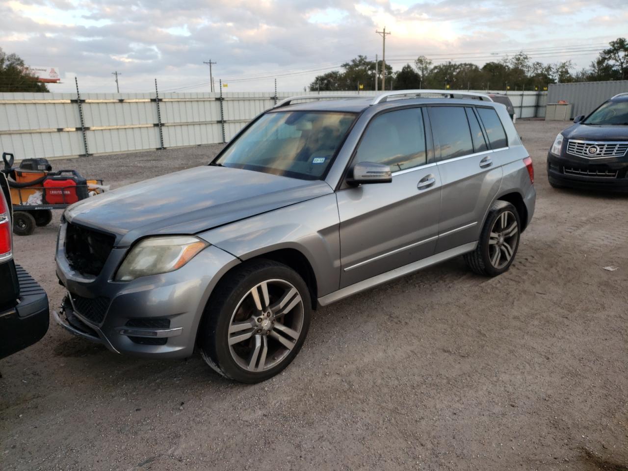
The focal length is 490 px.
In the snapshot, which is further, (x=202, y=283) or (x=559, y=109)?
(x=559, y=109)

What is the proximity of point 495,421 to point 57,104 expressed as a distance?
60.3 feet

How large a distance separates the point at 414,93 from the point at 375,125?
0.72 metres

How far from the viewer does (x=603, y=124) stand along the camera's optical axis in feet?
30.6

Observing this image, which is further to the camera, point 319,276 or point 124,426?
point 319,276

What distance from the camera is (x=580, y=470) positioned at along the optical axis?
2414mm

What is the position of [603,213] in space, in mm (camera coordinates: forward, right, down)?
(7664, 4530, -342)

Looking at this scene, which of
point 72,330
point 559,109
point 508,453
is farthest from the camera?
point 559,109

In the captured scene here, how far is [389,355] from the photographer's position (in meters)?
3.52

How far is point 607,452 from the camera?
8.32 ft

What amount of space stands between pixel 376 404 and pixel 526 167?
10.6ft

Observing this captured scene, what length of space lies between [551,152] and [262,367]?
8.47m

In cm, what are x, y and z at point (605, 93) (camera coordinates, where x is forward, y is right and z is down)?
(3262, 1945, -944)

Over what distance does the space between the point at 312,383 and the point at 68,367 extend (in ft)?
5.64

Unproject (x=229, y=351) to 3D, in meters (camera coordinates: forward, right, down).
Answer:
(2.94, -0.51, 0.70)

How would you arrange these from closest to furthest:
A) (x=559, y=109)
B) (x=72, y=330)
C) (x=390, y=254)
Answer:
(x=72, y=330) < (x=390, y=254) < (x=559, y=109)

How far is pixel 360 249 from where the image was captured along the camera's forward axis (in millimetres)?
3553

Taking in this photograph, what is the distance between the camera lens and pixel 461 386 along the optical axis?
3.12 meters

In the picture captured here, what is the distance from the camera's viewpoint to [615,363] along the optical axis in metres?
3.37

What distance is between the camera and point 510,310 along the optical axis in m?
4.23

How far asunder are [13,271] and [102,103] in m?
17.6

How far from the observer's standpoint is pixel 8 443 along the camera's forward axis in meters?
2.65

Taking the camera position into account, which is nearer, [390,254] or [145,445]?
[145,445]
